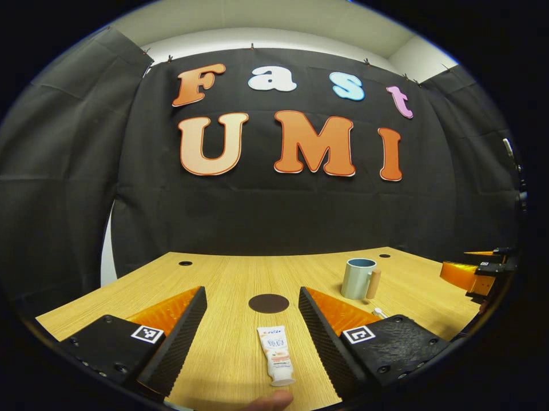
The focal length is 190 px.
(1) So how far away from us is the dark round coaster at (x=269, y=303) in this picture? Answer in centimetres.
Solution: 39.3 centimetres
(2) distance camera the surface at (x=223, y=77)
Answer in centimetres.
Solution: 70.9 centimetres
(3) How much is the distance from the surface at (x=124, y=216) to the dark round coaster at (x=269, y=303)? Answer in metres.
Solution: 0.654 metres
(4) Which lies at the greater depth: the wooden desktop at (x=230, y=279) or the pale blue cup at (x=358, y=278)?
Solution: the wooden desktop
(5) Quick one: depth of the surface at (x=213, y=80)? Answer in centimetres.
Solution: 70.3 centimetres
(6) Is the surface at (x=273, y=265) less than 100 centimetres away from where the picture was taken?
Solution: yes
